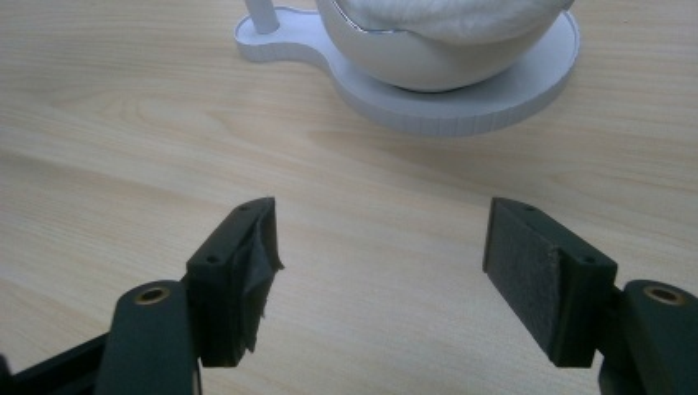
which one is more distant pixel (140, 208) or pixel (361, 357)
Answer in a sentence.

Pixel (140, 208), it's more distant.

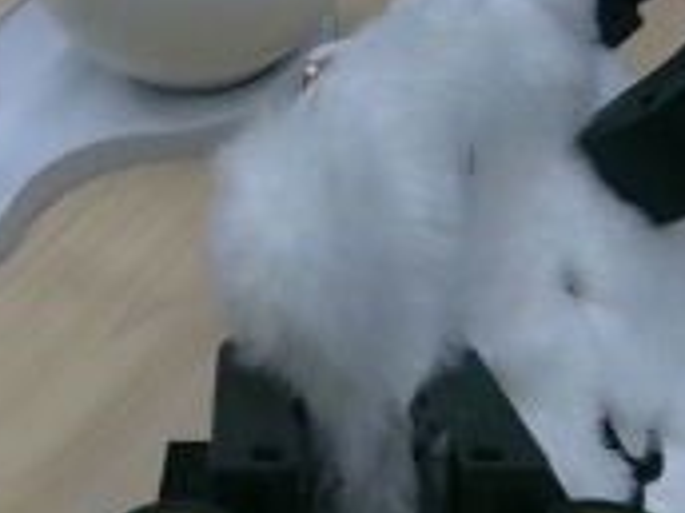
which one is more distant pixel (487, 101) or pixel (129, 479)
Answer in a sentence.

Pixel (129, 479), it's more distant.

